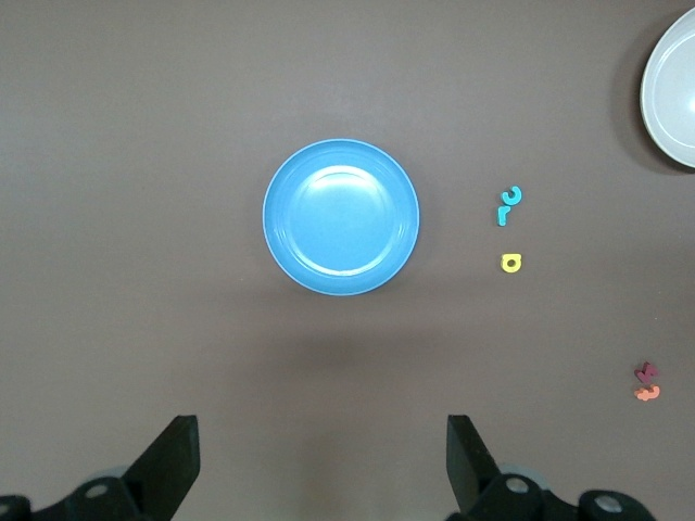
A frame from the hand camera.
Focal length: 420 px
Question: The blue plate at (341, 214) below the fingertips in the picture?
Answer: no

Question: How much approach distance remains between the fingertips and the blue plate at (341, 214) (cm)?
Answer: 39.2 cm

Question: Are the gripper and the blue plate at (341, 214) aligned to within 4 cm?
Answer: no

